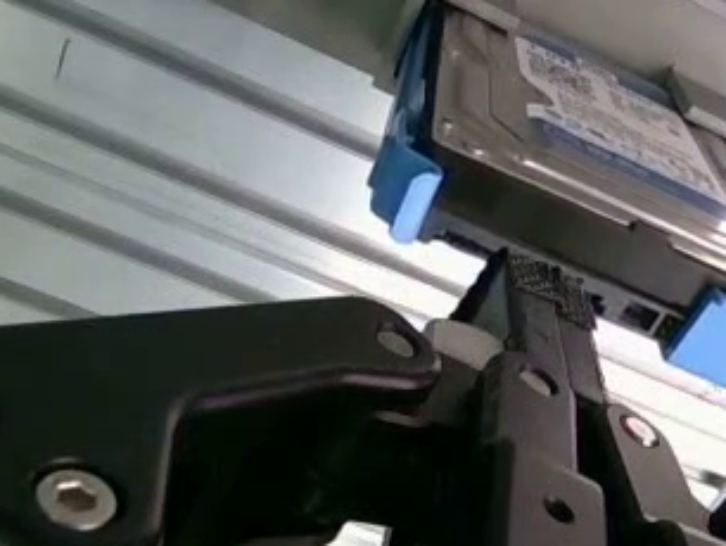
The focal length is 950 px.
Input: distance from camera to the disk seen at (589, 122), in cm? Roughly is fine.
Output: approx. 24cm
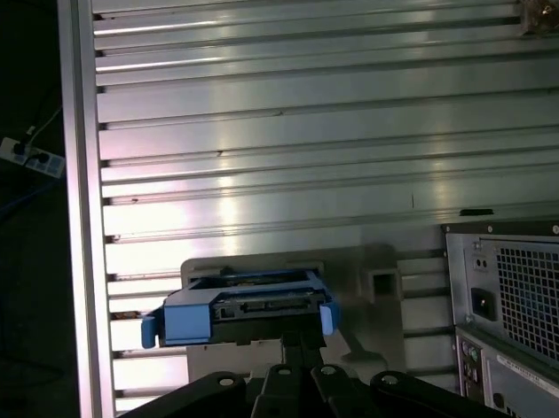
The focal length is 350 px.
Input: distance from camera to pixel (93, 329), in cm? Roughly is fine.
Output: approx. 36cm
